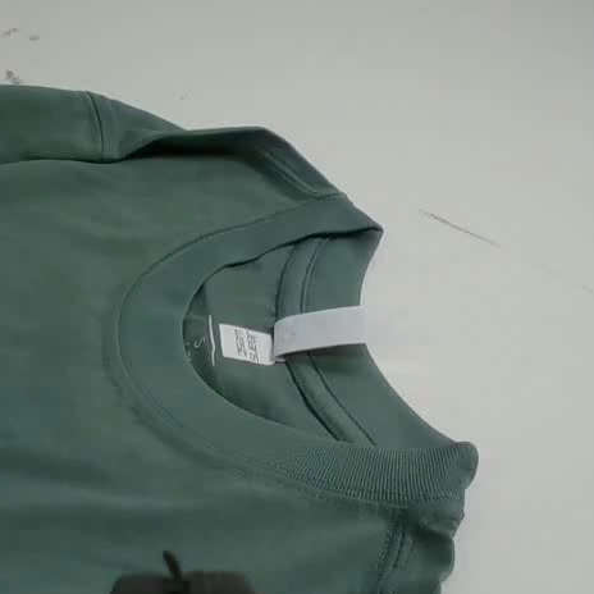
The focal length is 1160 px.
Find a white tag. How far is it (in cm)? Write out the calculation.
Pixel: (329, 327)
Opposite edges: (273, 339), (362, 322)
Span in pixels = √((362 - 273)² + (339 - 322)²) = 91 px
True span ≈ 3.4 cm
Distance from the camera = focal length · true span / span in pixels = 1160 · 3.4 / 91 = 43.3 cm
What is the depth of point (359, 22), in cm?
68.9
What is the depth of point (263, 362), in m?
0.402
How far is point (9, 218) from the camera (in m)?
0.486
